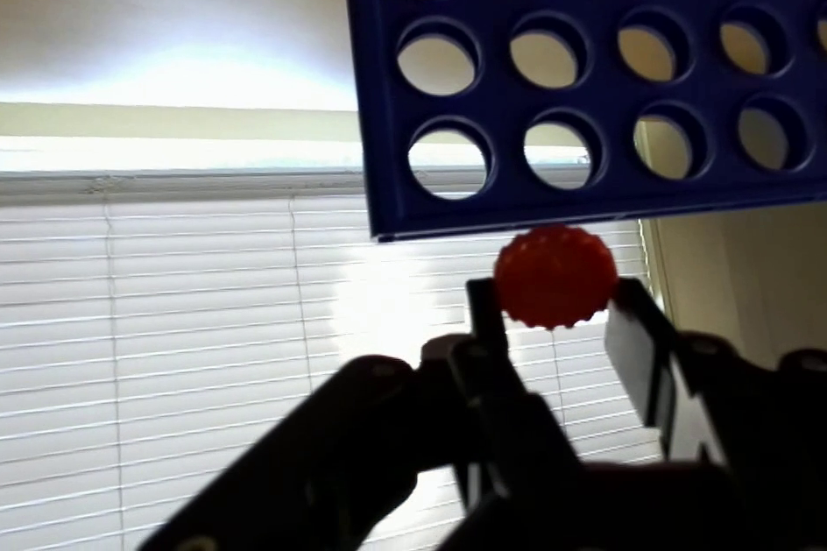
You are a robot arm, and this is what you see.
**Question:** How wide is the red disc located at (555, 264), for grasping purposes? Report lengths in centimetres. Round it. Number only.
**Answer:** 3

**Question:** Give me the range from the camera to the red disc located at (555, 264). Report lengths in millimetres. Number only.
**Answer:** 155

